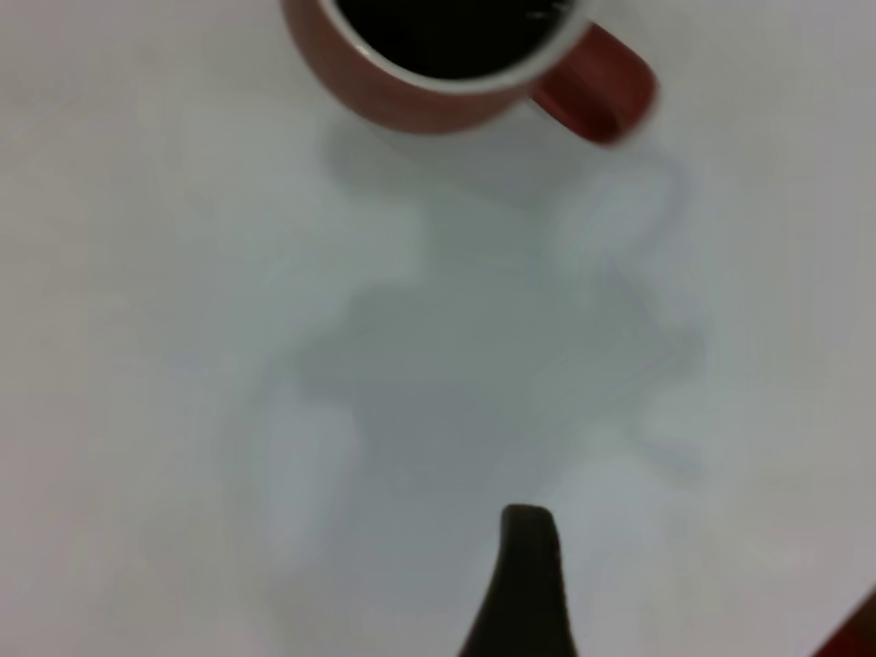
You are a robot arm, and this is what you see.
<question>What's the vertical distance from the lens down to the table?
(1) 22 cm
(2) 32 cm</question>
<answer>(2) 32 cm</answer>
